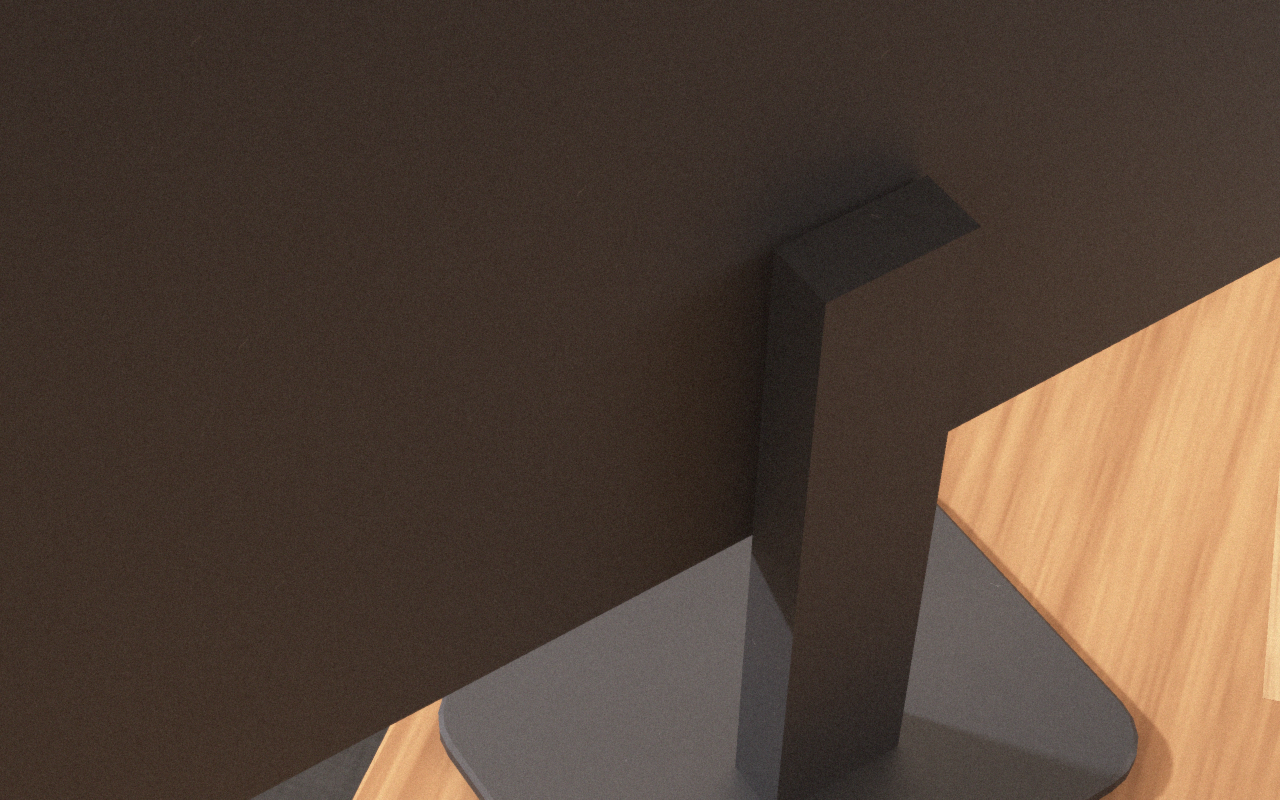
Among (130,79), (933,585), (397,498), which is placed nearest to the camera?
(130,79)

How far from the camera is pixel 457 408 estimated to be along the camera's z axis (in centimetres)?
70.4

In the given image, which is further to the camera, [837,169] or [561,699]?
[561,699]

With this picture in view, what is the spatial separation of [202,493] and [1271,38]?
1.229 feet

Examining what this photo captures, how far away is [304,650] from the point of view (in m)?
0.74

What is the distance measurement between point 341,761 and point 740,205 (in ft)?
3.43

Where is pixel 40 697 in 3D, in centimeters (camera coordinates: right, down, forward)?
(-15.7, 7.8, 68.3)

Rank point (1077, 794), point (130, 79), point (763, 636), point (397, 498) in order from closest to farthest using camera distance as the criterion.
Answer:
point (130, 79) → point (397, 498) → point (763, 636) → point (1077, 794)

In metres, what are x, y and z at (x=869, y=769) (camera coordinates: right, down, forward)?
(0.083, 0.134, 0.942)

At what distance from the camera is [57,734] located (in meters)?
0.70

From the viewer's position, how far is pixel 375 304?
0.66 meters

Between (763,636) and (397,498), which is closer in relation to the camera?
(397,498)

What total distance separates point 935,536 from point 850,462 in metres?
0.23

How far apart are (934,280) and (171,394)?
0.23 metres

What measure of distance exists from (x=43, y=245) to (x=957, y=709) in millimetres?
481

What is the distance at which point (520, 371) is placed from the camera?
2.326ft

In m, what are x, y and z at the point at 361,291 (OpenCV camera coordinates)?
(-0.069, -0.027, 0.648)

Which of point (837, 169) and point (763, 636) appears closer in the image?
point (837, 169)

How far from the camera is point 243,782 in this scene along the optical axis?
2.511 feet

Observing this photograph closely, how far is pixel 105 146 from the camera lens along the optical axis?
0.57 metres

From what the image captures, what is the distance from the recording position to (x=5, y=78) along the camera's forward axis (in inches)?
21.18

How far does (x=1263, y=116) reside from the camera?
851 millimetres

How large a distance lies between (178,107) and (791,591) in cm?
32.4
